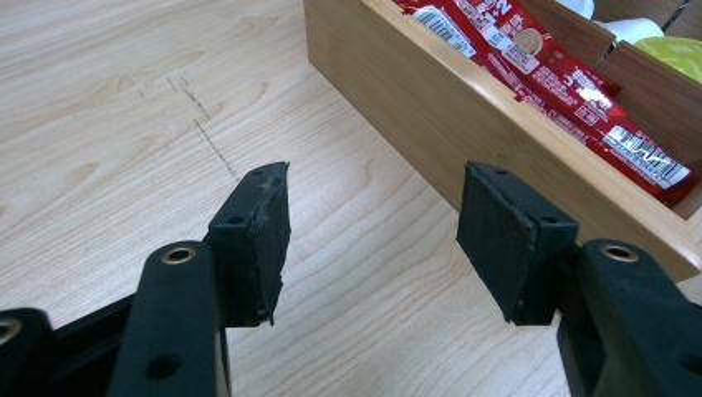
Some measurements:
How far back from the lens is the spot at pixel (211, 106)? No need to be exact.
Approximately 236 millimetres.
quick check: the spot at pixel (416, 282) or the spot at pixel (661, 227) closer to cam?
Looks like the spot at pixel (661, 227).
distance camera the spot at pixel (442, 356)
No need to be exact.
Estimated at 160 millimetres.
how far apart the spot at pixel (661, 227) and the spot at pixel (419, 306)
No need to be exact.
They're about 98 millimetres apart.
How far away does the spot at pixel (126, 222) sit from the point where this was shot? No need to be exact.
It's about 191 millimetres away.
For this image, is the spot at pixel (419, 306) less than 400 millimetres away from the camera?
yes
